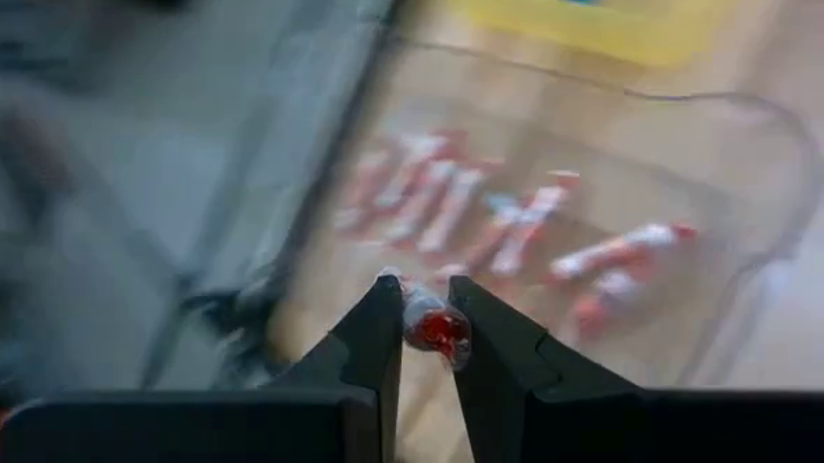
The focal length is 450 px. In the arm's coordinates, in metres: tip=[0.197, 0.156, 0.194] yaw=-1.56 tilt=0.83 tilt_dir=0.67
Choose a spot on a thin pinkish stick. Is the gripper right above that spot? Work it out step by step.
Thin pinkish stick: at (437, 327)
Going straight down, the gripper lands at: (584, 323)
Gap right in the picture ≈ 0.011 m, ignoring height (the point only appears left of the landing spot because of the viewpoint)
Gap up in the picture ≈ -0.008 m
Picture right, in the arm's axes = (cos(yaw), sin(yaw)) = (cos(-1.56), sin(-1.56)) = (0.011, -1.000)
Picture up, in the arm's axes = (-sin(yaw), cos(yaw)) = (1.000, 0.011)
Move = gap right · picture right + gap up · picture up = 0.011 · (0.011, -1.000) + (-0.008) · (1.000, 0.011) = (-0.008, -0.011) m
Target = tip + move = (0.197, 0.156) + (-0.008, -0.011) = (0.189, 0.145) m
Length of the move = √((-0.008)² + (-0.011)²) = 0.014 m
Lined up (within 0.02 m)? 0.014 < 0.02, so yes
